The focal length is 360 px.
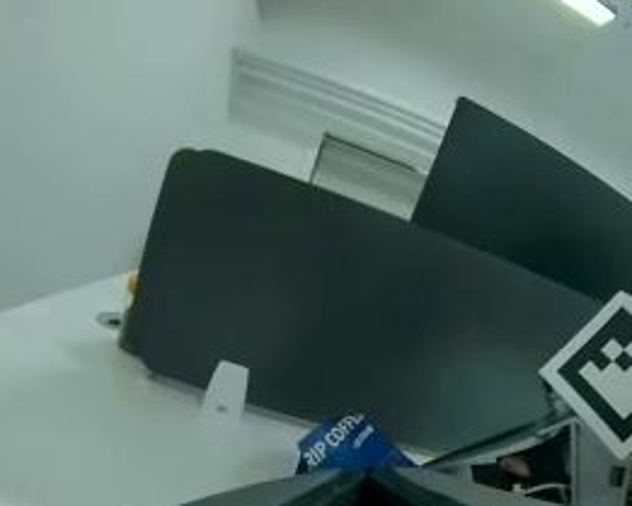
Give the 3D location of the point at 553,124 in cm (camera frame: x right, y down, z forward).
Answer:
(222.1, -128.0, 297.2)

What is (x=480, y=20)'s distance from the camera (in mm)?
2873

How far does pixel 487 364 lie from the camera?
37.2 centimetres

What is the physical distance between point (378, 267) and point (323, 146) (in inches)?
128.56

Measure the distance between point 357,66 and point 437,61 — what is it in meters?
0.721

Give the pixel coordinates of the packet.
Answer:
(345,449)

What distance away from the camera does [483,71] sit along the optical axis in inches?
116.83

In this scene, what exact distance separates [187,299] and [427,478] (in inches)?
12.45

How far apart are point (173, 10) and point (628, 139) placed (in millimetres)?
4146

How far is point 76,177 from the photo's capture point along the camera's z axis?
1394 mm

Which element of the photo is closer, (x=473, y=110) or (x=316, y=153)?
(x=473, y=110)

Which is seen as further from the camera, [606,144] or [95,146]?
[606,144]

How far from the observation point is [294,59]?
9.888ft

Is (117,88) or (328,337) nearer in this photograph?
(328,337)

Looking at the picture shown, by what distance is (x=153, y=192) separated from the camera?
2173 millimetres

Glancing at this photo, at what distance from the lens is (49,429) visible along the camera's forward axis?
0.249m

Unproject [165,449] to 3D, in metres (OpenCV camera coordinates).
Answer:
(-0.134, 0.166, 0.282)

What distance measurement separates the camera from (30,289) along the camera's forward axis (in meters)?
1.250
